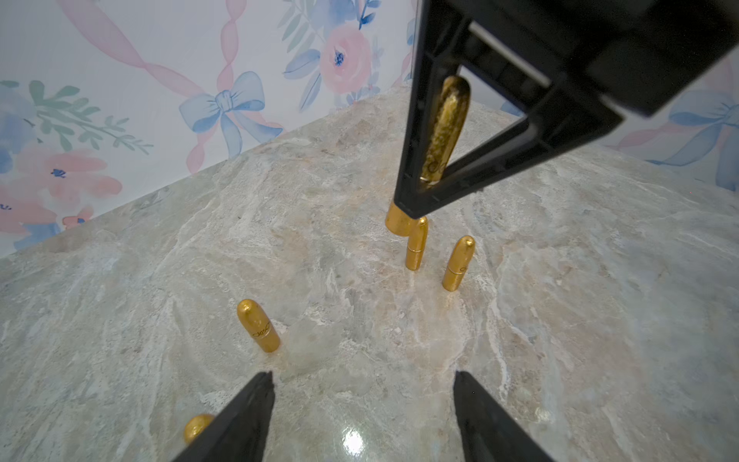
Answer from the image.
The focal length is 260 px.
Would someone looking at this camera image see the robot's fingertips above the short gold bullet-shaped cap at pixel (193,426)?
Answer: Yes.
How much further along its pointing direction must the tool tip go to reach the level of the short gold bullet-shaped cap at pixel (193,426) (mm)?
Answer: 26 mm from the fingertips.
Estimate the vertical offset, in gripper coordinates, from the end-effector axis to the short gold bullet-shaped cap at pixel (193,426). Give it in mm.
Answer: The gripper should go 76 mm down.
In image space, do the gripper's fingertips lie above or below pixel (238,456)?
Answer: In the picture, the gripper's fingertips are above pixel (238,456).
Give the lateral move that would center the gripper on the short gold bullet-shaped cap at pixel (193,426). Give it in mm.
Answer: 101 mm left.
